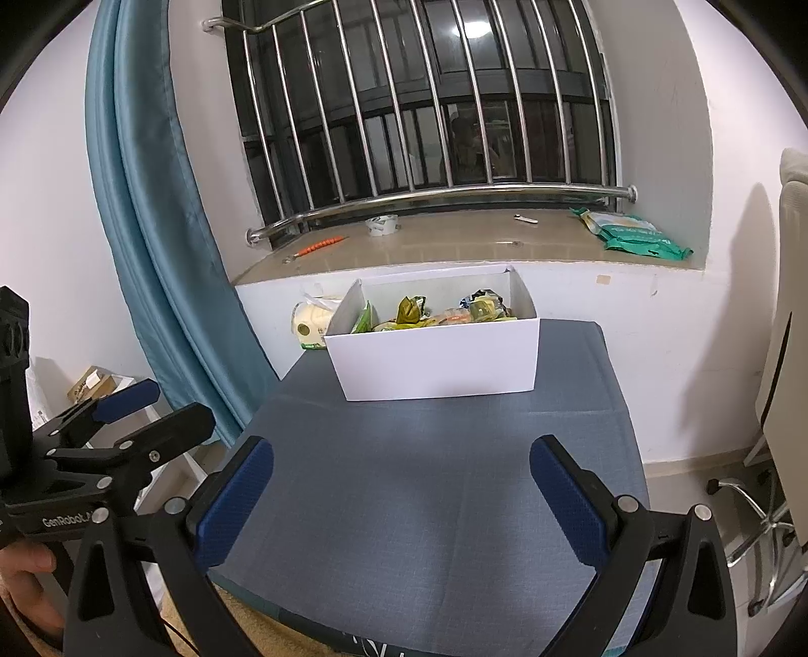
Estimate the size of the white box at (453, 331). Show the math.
Actual span ≈ 27.7 cm
Opposite edges: (325, 341), (539, 325)
Span in pixels = √((539 − 325)² + (341 − 325)²) = 215 px
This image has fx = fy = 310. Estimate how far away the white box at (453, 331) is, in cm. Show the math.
Depth = focal length × actual span / span in pixels = 310 × 27.7 / 215 = 39.9 cm
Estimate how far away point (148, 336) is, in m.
0.732
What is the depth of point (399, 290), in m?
0.569
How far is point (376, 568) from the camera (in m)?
0.253
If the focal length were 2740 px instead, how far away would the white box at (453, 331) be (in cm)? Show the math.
Depth = focal length × actual span / span in pixels = 2740 × 27.7 / 215 = 353.0 cm
